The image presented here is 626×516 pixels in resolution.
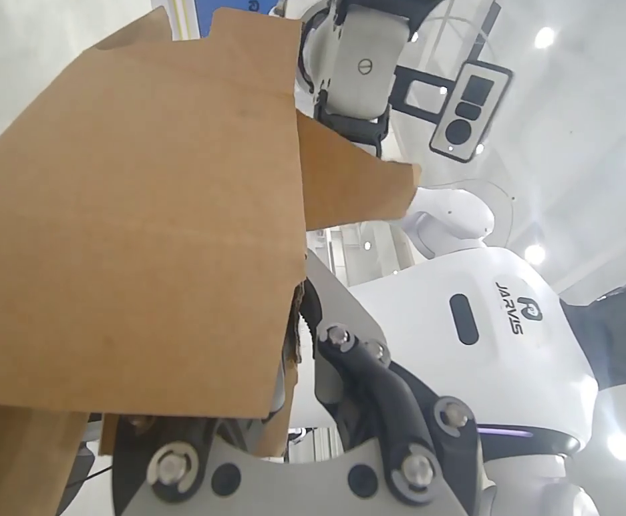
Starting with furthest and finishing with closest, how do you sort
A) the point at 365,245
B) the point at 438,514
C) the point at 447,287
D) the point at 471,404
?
the point at 365,245 → the point at 447,287 → the point at 471,404 → the point at 438,514

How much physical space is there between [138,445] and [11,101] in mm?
283

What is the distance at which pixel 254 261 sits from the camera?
0.232 ft

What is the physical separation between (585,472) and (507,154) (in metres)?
4.32

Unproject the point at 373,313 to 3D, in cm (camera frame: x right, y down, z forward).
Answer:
(8.8, 8.0, 46.7)

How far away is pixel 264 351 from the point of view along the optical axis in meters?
0.07

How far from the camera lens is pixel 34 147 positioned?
70 millimetres

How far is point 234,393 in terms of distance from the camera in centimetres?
6.2

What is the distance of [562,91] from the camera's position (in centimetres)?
408.0

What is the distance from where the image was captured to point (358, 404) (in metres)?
0.08

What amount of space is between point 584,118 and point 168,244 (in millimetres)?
5428

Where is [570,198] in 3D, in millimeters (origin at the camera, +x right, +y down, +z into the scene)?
(3352, -774, 4159)

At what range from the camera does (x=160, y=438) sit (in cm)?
6.1

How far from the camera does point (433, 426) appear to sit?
0.07 metres

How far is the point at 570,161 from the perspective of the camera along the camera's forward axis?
13.532 ft

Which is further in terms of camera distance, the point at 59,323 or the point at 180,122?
the point at 180,122

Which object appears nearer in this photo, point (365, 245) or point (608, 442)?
point (608, 442)

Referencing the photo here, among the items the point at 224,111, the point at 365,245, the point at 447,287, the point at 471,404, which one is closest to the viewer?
the point at 224,111

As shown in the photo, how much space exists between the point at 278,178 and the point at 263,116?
29 millimetres

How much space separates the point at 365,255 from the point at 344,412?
5858 mm

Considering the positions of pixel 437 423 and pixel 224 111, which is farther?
pixel 224 111

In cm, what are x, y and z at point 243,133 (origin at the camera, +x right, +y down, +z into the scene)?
(-2.1, -3.7, 9.3)

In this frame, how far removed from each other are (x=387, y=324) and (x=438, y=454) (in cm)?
39.5
